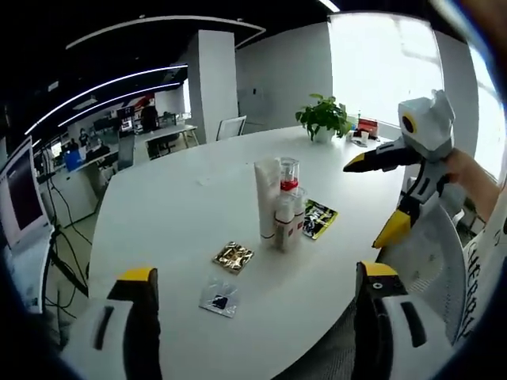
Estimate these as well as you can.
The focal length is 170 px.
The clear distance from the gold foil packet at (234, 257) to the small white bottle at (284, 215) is 0.04 m.
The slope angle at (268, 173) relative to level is 82 degrees.
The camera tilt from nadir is 60 degrees.
